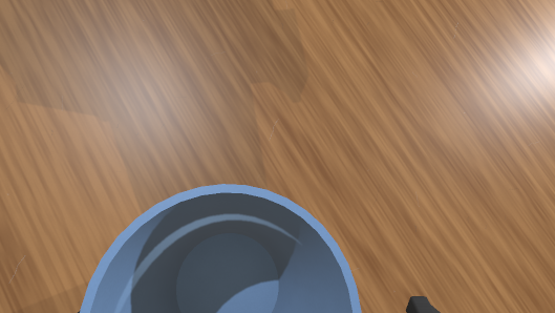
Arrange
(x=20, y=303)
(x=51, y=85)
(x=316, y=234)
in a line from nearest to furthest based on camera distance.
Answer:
(x=316, y=234) < (x=20, y=303) < (x=51, y=85)

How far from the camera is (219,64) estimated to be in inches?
8.17

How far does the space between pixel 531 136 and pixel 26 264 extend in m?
0.326

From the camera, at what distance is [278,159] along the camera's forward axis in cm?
19.8

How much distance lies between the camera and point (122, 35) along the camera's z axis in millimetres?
203

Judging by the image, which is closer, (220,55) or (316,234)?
(316,234)

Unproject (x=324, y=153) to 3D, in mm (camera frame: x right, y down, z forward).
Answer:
(30, -2, 203)

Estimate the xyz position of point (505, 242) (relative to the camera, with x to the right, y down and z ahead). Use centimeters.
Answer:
(14.5, 5.5, 20.6)

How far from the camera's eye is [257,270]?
6.96 inches

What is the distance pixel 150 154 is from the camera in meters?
0.187

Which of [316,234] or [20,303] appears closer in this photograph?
[316,234]

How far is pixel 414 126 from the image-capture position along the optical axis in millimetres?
217

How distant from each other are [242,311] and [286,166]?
0.086 meters

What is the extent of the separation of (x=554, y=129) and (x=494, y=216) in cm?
8.4

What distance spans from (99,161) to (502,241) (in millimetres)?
254

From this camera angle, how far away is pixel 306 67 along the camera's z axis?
0.216 meters

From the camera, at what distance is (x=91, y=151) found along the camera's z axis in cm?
18.3

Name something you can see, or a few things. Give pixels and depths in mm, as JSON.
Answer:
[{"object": "cup", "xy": [222, 278], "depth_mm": 173}]
